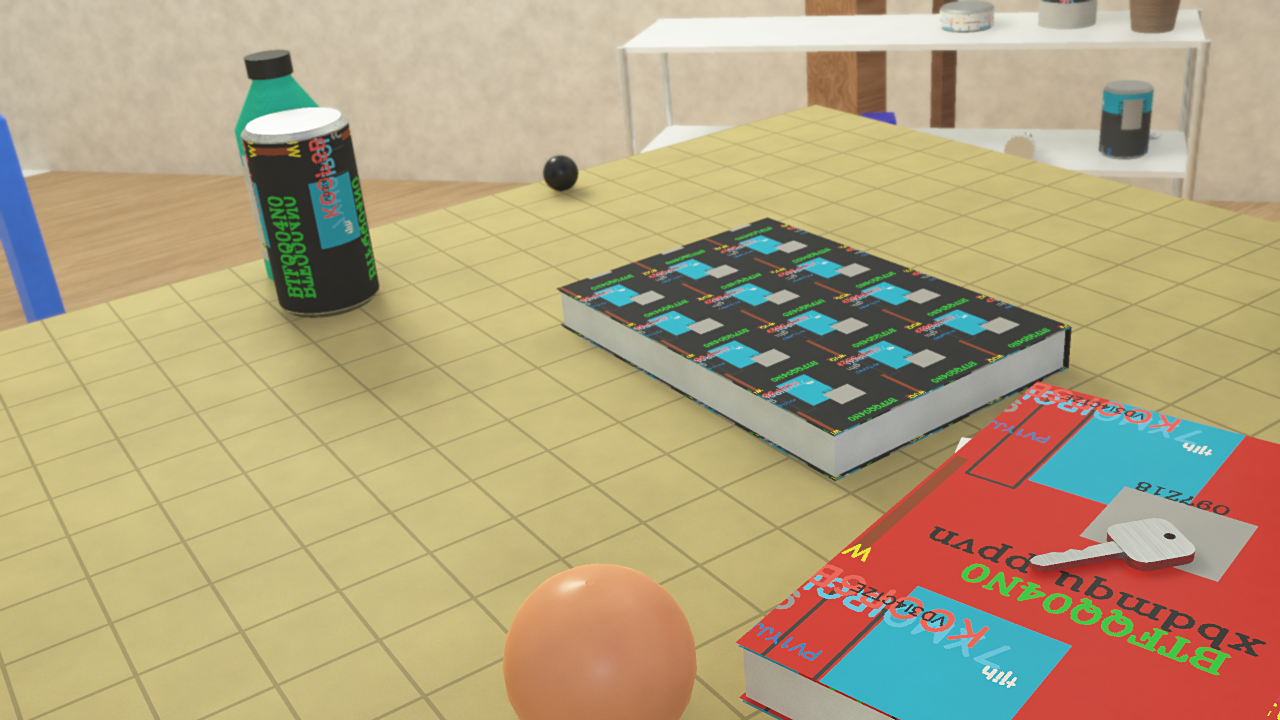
Of the two, the ball near column 599, row 649 and the book near column 814, row 341, the one nearest the camera is the ball.
Comparing how far the surface at column 315, row 589 and the surface at column 782, row 660 are from the camera, the farther is the surface at column 315, row 589.
Seen from the camera, the surface at column 1272, row 177 lies at a depth of 339.9 centimeters.
The camera depth at the surface at column 588, row 679 is 40.3 centimeters.
